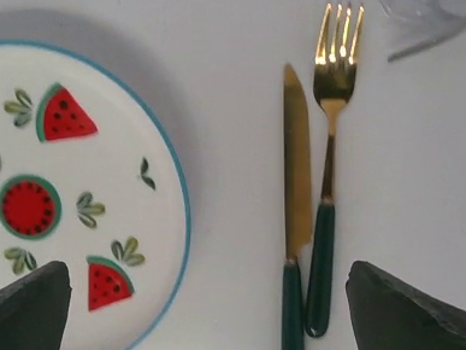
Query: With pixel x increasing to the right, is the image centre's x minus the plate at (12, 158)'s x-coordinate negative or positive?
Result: Positive.
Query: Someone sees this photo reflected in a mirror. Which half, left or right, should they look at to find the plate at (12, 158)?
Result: Right.
